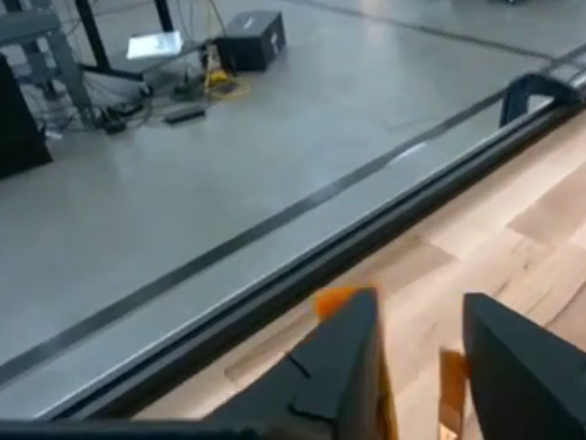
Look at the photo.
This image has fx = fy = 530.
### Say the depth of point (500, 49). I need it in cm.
300.5 cm

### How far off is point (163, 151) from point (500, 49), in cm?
202.3 cm

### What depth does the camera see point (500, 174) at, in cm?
44.4 cm

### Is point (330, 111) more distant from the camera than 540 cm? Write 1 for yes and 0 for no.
0

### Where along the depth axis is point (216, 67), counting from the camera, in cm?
315.2 cm

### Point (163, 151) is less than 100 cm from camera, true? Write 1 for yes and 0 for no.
0

